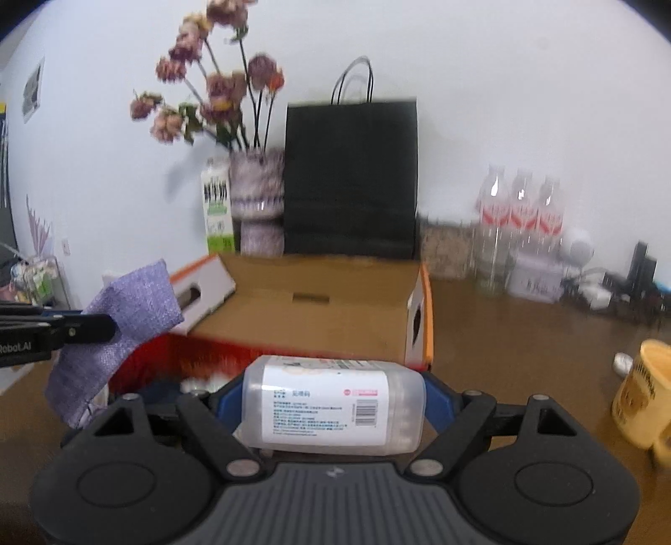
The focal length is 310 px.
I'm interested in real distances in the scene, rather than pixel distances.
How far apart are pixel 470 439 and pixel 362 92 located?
684mm

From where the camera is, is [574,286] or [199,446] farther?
[574,286]

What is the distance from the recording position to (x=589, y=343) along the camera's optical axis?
1.164ft

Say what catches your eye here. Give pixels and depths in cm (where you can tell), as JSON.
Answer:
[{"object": "clear plastic container", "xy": [332, 404]}, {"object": "yellow mug", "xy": [641, 394]}, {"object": "open cardboard box", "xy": [319, 290], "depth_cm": 47.7}]

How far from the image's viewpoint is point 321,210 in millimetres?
581

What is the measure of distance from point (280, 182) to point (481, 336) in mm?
486

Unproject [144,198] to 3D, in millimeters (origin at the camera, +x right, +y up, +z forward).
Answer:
(-635, 344, 851)

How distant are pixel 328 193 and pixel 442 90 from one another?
0.330m

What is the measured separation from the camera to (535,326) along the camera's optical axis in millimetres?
404

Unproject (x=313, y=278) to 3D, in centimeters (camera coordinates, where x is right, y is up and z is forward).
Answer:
(-3.4, 3.6, 47.0)

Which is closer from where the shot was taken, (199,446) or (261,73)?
(199,446)

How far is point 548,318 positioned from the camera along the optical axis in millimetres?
425

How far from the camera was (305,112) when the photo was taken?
0.513 meters

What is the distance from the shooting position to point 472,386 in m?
0.301

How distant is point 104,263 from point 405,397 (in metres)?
1.407

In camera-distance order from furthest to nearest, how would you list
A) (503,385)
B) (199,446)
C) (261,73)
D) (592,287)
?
1. (592,287)
2. (261,73)
3. (503,385)
4. (199,446)

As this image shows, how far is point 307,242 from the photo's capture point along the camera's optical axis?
0.614m

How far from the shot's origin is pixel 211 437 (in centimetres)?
6.5
